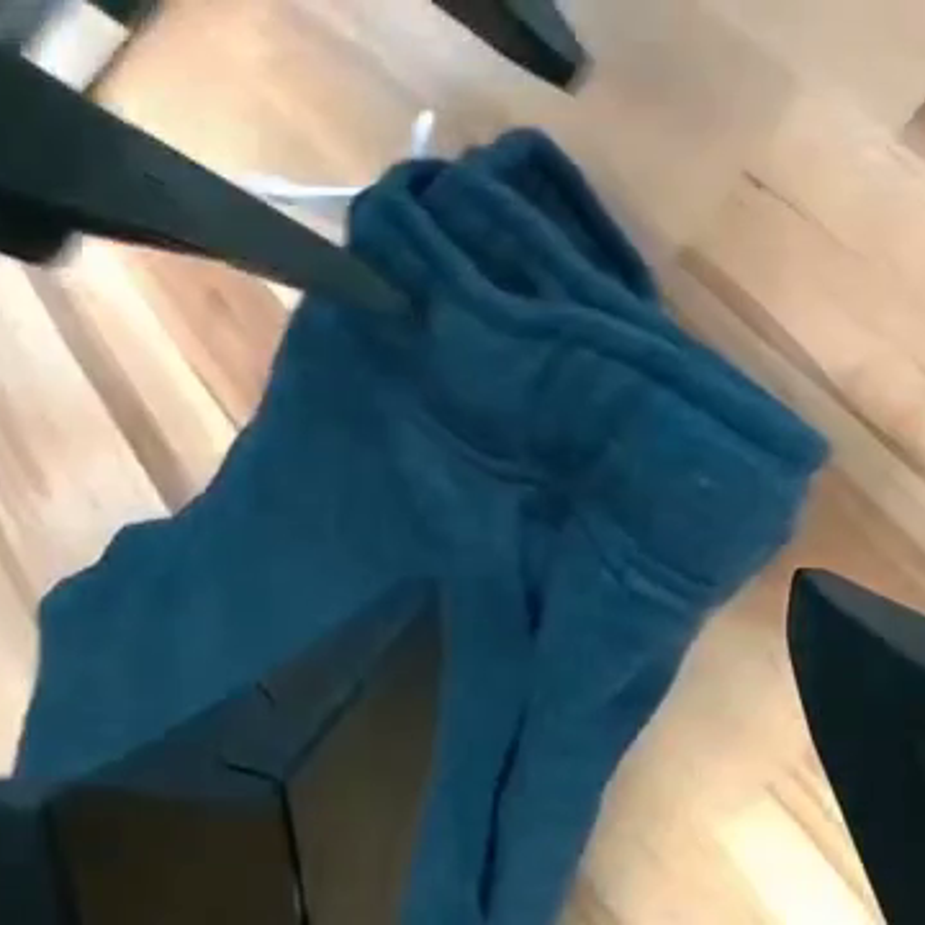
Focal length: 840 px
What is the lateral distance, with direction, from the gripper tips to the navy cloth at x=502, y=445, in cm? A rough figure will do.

left by 2 cm

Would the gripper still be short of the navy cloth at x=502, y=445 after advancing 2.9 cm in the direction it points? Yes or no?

yes

